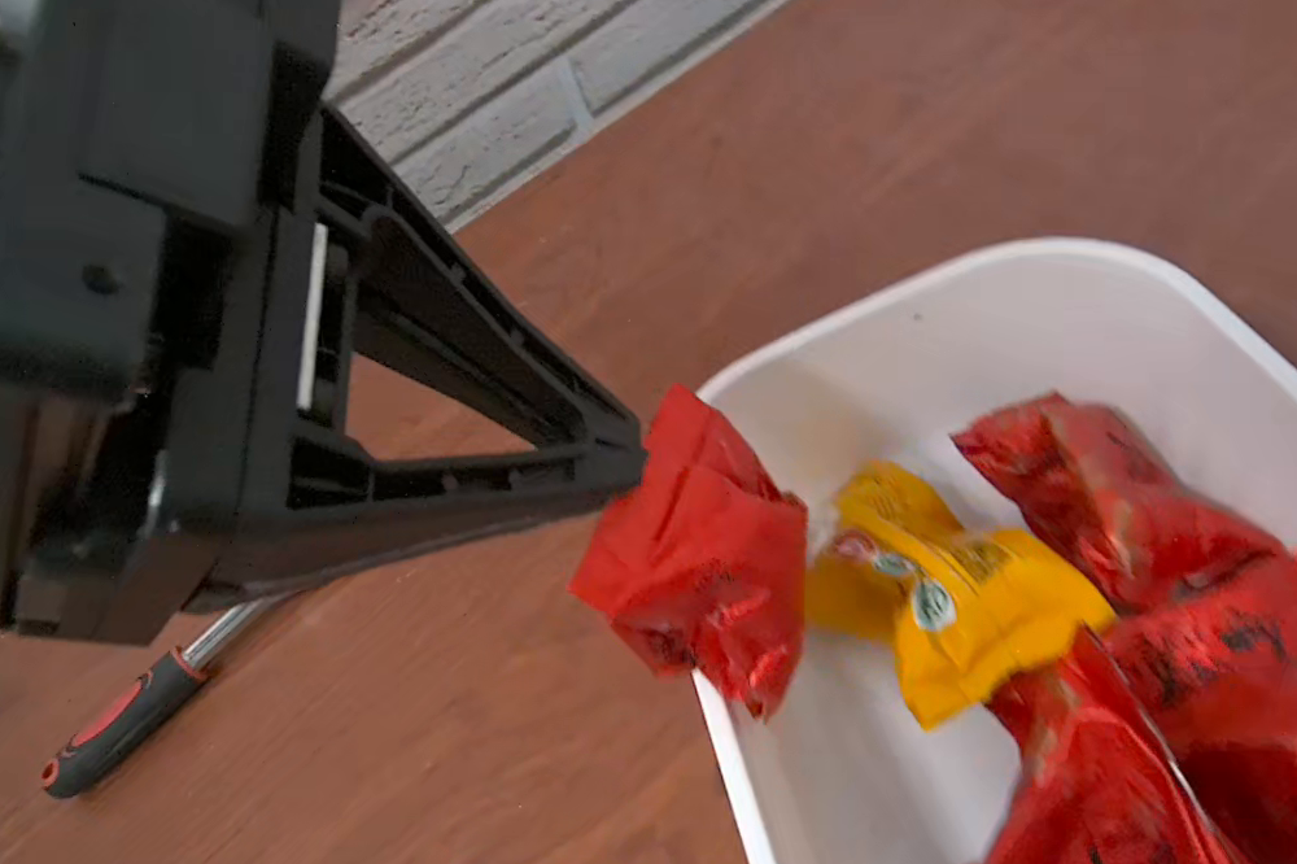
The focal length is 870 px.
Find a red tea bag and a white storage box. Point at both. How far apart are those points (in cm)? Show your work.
Red tea bag: at (693, 567), depth ≈ 17.6 cm
White storage box: at (839, 821), depth ≈ 25.1 cm
Gap across the image ≈ 8.3 cm
Depth gap = 25.1 − 17.6 = 7.5 cm
Distance = √(gap across the image² + depth gap²) = √(8.3² + 7.5²) = 11.2 cm
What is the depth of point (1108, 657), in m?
0.193
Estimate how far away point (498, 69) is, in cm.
54.2
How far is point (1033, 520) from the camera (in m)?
0.265
